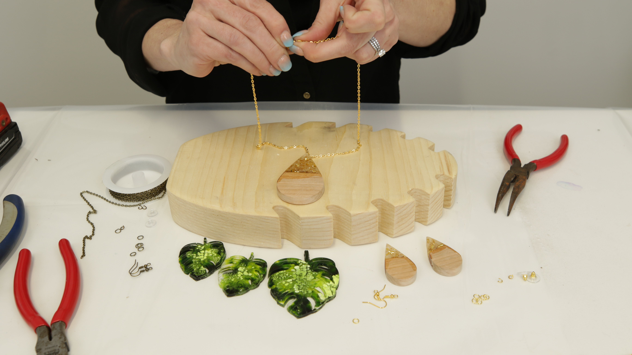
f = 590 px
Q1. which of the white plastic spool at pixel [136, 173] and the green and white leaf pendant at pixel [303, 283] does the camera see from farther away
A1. The white plastic spool

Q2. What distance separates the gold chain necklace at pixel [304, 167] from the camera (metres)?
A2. 0.650 metres

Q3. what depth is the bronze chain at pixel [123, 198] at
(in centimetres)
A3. 67.8 centimetres

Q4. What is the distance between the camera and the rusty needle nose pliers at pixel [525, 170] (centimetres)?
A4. 67.8 centimetres

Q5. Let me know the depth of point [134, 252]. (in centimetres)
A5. 62.0 centimetres

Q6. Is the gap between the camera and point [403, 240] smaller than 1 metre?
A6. Yep

